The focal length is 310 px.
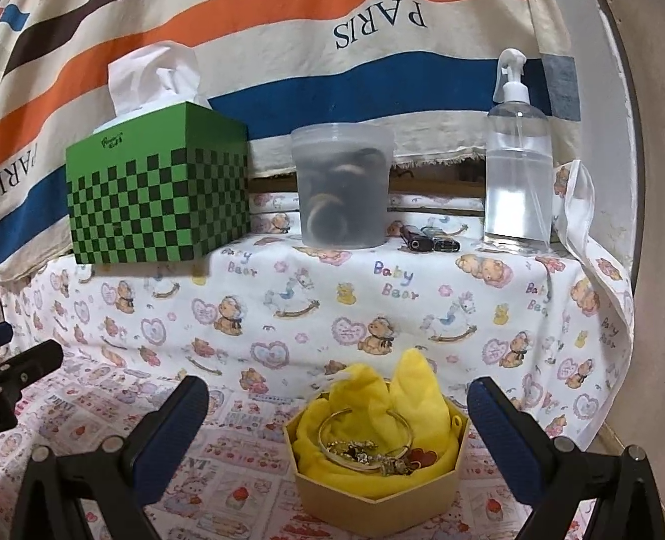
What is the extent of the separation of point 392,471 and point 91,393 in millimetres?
315

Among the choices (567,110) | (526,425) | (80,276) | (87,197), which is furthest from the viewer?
(80,276)

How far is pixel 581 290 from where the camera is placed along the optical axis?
0.206 meters

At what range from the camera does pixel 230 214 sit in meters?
0.298

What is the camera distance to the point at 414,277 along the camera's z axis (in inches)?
8.97

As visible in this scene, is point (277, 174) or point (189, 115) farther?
point (277, 174)

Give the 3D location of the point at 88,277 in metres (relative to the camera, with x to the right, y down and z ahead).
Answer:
(-0.290, 0.004, 0.278)

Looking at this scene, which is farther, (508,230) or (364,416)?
(508,230)

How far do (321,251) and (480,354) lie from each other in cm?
16.2

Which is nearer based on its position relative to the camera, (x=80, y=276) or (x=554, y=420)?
(x=554, y=420)

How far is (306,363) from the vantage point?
26.4 cm

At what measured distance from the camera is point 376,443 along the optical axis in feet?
0.636

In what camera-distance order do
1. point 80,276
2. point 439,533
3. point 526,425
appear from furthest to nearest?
point 80,276
point 439,533
point 526,425

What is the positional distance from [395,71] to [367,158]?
0.381 ft

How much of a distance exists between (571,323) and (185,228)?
349mm

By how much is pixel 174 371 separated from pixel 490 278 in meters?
0.330

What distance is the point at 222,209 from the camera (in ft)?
0.921

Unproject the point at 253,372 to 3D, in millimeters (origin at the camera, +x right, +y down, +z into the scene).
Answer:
(-77, 98, 276)

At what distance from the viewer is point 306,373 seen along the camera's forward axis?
0.267m

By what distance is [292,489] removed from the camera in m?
0.169

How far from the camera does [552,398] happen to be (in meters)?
0.237

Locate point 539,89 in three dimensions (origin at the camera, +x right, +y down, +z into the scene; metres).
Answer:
(0.200, -0.181, 0.209)

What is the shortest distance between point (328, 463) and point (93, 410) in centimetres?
24.5
